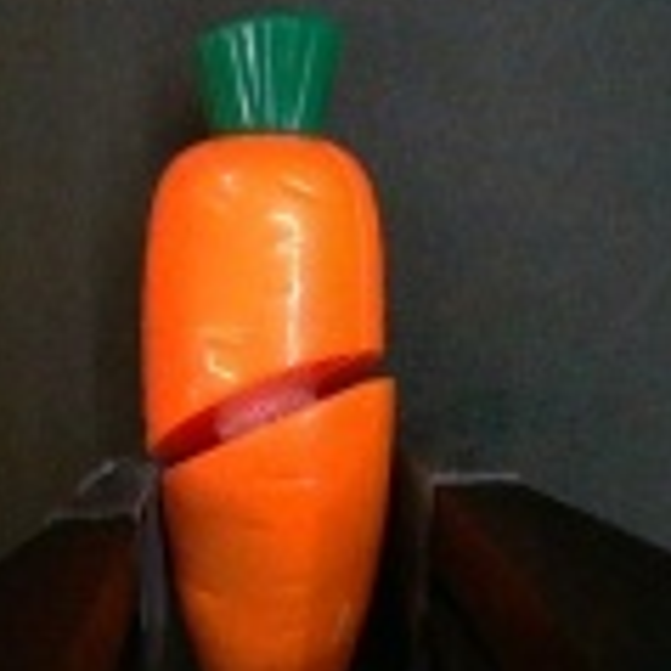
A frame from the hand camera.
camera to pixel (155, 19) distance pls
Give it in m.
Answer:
0.152 m
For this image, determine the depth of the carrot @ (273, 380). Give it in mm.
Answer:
122 mm
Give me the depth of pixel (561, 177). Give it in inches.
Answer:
6.0 in
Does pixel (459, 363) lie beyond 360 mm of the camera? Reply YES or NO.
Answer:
NO
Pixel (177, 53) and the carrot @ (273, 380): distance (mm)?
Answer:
55 mm
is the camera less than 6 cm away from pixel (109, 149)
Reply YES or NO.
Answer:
NO
